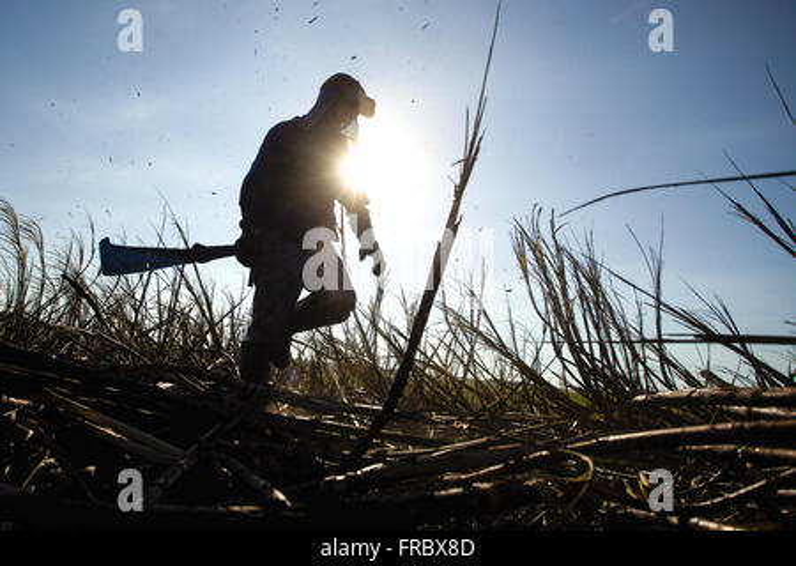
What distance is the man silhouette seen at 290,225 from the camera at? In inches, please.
109 in or so.

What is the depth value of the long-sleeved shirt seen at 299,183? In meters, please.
2.80 m.

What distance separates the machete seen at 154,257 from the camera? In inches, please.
Roughly 99 in.

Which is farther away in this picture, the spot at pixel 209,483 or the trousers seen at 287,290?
That's the trousers seen at 287,290.

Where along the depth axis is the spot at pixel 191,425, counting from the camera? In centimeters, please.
Roughly 137 cm from the viewpoint.

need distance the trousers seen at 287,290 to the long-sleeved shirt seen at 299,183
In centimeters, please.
About 59 cm.

